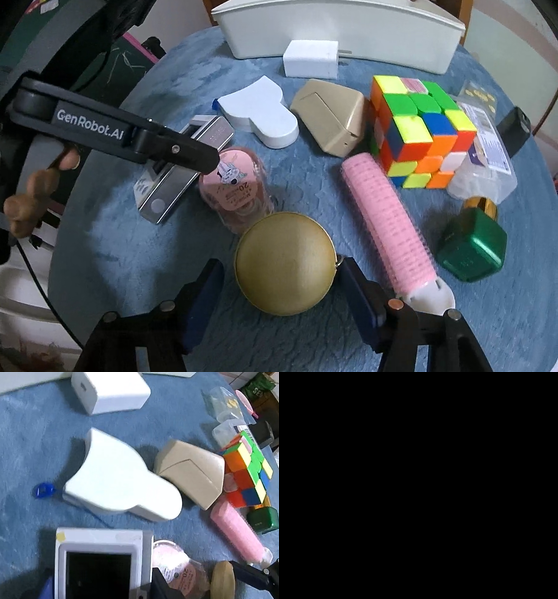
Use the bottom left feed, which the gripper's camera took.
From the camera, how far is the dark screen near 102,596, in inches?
3.7in
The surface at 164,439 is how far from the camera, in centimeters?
20.0cm
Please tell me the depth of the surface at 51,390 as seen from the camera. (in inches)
6.6in
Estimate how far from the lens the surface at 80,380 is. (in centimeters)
16.5cm
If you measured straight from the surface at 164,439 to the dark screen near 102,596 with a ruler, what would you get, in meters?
0.162m
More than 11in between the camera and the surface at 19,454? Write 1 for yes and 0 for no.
0
